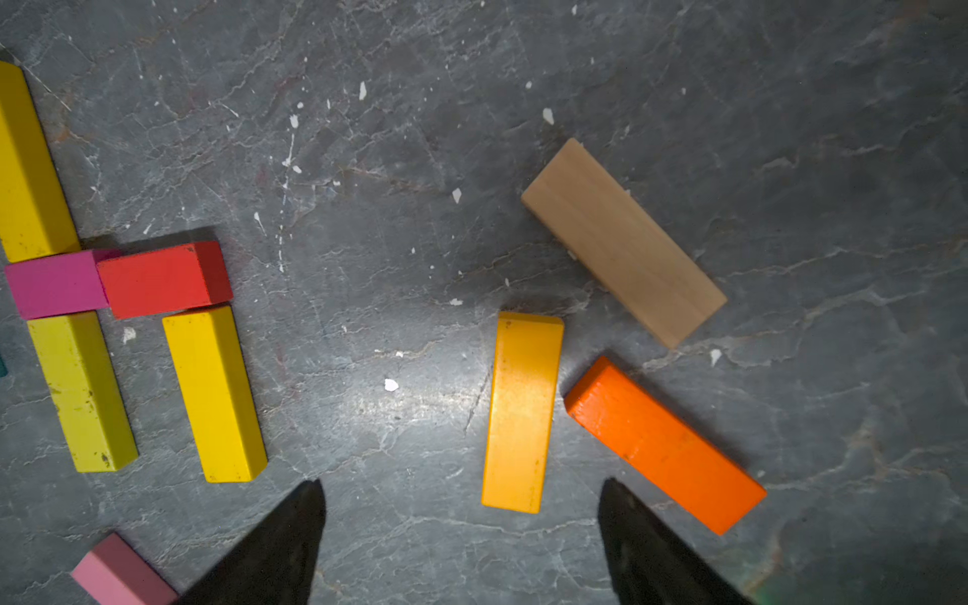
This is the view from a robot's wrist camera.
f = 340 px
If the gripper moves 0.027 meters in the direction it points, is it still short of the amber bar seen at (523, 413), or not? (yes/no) Yes
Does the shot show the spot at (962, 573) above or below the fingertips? Below
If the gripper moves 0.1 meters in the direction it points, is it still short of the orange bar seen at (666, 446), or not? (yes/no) No
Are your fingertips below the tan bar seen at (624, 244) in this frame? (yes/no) Yes
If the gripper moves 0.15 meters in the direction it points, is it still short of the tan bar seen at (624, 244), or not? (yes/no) No
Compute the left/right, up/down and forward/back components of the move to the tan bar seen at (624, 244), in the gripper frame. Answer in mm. 63 millimeters right, 45 millimeters up, 74 millimeters forward
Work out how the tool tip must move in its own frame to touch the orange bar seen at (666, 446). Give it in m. 0.088 meters right, 0.036 meters down, 0.049 meters forward
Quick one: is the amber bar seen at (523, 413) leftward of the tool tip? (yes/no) No
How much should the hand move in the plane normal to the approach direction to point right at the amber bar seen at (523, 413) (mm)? 23 millimeters right, 26 millimeters down
